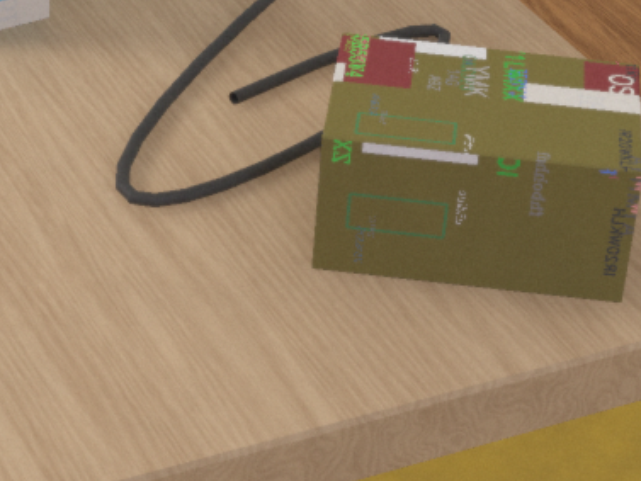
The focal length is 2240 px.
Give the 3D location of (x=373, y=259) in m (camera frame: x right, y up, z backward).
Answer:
(0.020, -0.007, -0.862)

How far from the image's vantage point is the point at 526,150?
0.835 m

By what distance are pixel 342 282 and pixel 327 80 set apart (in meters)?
0.156

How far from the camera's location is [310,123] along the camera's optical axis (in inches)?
37.77

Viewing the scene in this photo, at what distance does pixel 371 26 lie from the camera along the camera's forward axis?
1.036 m

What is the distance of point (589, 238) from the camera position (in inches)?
33.34

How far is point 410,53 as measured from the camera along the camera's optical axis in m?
0.891

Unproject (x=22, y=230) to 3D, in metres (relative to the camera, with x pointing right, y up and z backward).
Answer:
(-0.116, 0.004, -0.877)

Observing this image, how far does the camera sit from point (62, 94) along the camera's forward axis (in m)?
0.965

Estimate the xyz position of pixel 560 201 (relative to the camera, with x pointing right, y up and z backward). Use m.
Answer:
(0.090, 0.015, -0.839)

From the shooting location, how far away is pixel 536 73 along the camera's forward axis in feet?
2.902

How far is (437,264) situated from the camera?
86.0 cm

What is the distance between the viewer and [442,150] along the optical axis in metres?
0.832
